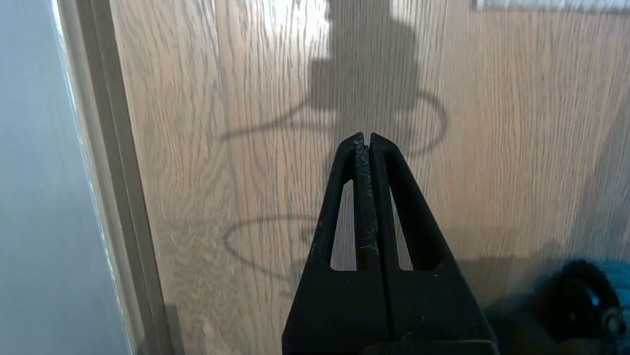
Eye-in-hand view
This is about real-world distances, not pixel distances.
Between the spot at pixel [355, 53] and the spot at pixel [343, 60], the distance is 1.5 centimetres.
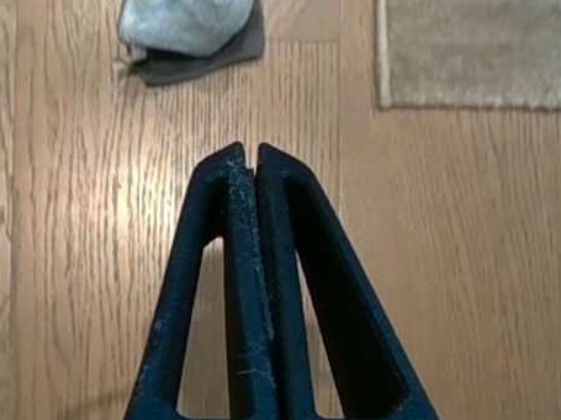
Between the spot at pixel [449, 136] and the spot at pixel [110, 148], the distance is 26.2 centimetres.
